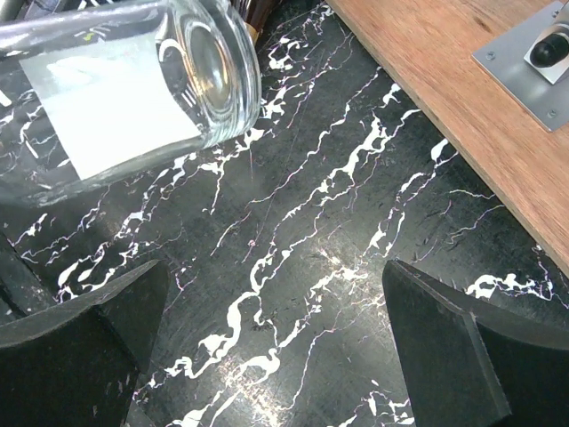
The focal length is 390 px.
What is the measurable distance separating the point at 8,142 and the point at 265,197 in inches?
8.40

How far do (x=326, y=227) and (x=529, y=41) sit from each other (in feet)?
0.827

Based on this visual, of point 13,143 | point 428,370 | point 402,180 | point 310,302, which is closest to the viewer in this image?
point 428,370

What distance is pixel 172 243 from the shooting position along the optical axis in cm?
35.5

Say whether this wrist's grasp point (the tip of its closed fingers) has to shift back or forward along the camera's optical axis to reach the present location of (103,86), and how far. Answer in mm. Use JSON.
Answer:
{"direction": "forward", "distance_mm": 41}

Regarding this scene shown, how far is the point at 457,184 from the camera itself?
338mm

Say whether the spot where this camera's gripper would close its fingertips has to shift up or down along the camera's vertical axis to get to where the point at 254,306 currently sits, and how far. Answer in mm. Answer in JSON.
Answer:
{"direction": "down", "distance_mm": 59}

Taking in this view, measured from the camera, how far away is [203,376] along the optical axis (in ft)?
1.036

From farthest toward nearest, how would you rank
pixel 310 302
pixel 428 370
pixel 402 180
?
pixel 402 180
pixel 310 302
pixel 428 370

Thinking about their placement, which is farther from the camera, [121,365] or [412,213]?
[412,213]

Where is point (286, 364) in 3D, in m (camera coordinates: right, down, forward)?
(0.002, 0.122, 0.311)

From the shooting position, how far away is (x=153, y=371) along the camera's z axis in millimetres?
322

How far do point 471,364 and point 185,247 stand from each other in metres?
0.301

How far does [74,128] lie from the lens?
18.4cm

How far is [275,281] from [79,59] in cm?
21.9

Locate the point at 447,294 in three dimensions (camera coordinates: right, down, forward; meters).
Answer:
(0.043, 0.021, 0.102)

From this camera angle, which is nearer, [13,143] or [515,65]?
[13,143]

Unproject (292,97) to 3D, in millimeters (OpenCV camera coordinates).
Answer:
(7, -115, 385)

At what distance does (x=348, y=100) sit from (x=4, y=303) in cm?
38.3

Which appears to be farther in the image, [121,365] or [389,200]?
[389,200]

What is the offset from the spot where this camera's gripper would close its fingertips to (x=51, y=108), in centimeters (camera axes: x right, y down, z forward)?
(-10.7, -7.0, 3.2)

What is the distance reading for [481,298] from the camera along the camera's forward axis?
0.307 metres

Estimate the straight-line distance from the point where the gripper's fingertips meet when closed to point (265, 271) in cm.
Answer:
19.0

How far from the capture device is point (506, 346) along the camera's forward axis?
0.069 metres

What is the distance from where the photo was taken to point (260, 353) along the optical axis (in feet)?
1.036

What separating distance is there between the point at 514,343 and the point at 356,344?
25.6 cm

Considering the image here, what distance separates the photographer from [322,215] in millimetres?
344
